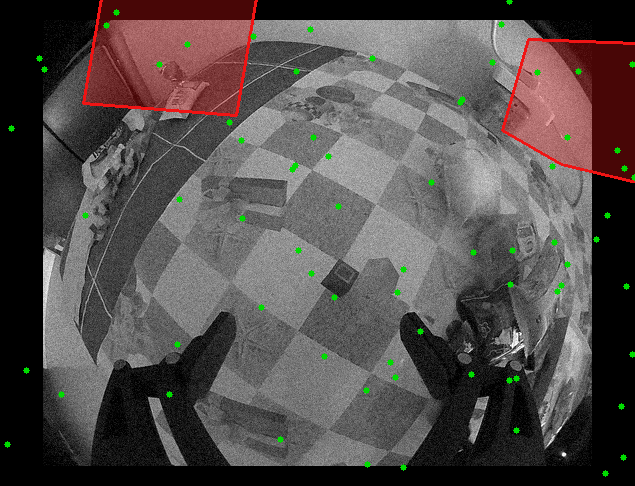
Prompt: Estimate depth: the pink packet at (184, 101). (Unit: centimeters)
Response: 19.6 centimetres.

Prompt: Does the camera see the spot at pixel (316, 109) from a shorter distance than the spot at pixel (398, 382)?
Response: No.

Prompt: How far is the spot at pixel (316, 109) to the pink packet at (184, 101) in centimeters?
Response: 19.7 centimetres.

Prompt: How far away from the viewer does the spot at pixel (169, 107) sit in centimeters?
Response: 18.9 centimetres.

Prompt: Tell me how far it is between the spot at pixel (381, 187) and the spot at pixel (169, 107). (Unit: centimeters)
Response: 30.9 centimetres.

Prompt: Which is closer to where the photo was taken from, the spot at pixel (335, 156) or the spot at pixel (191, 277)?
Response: The spot at pixel (191, 277).

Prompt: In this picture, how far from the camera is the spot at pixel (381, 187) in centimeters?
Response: 17.8 centimetres.

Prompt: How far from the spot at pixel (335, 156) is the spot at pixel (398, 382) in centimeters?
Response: 20.8 centimetres.

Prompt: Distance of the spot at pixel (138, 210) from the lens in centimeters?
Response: 17.8 centimetres.

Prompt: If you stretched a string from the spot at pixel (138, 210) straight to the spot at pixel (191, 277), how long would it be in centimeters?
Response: 12.4 centimetres.

